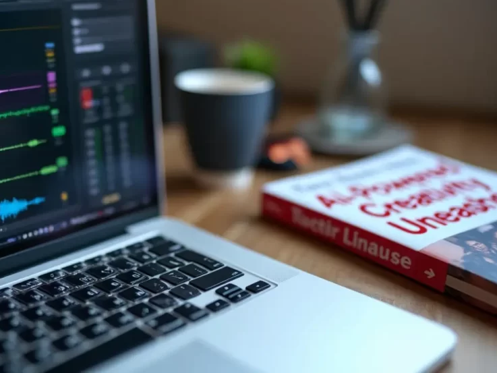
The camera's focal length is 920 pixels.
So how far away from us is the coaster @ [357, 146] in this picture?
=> 0.807 meters
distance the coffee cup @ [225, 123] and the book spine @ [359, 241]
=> 0.153 meters
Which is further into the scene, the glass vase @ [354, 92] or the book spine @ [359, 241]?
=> the glass vase
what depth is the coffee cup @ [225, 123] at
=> 0.729 meters
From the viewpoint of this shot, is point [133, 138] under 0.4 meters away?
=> no
